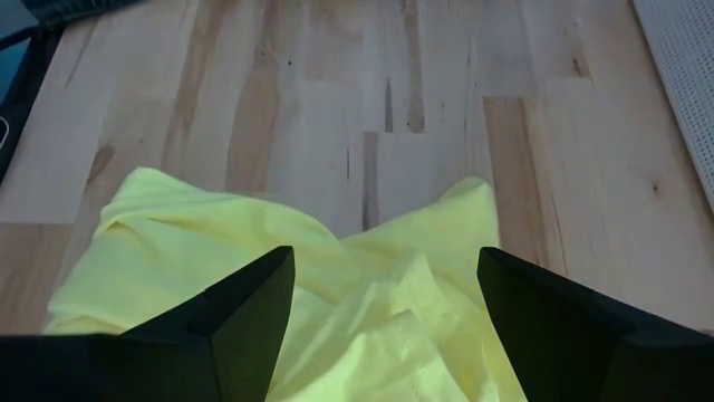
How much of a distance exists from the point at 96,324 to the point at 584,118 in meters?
0.319

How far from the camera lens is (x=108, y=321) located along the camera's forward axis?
16.0cm

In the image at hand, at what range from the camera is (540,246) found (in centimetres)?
22.4

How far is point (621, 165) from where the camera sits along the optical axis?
0.247m

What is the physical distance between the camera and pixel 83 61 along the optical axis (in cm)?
26.5

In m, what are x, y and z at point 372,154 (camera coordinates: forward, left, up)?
(0.244, -0.010, 0.032)

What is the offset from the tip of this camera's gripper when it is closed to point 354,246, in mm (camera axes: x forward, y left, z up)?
(98, 12, -6)

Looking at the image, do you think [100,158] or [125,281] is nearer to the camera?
[125,281]

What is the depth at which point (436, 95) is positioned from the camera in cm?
26.3

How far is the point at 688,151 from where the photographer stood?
253 millimetres

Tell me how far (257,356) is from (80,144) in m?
0.242

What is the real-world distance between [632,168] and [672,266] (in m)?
0.068

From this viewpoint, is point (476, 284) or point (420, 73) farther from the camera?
point (420, 73)

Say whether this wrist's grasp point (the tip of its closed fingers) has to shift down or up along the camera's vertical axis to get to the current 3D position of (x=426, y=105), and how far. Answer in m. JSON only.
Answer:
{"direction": "up", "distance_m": 0.088}

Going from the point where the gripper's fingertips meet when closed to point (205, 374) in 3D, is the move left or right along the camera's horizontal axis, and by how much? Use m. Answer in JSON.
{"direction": "left", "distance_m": 0.034}

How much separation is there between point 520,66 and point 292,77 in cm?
17.3

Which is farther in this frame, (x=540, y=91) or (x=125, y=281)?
(x=540, y=91)

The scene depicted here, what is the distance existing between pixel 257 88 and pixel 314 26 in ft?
0.236

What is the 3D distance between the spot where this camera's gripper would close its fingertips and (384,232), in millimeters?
97

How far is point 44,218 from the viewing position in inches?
8.69

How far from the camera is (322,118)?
0.830ft

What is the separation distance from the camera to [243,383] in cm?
7.0

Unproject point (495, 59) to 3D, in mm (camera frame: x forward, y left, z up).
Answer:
(277, -107, 110)

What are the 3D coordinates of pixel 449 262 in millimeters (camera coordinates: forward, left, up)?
(194, -49, -32)

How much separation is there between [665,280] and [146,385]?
0.912 ft
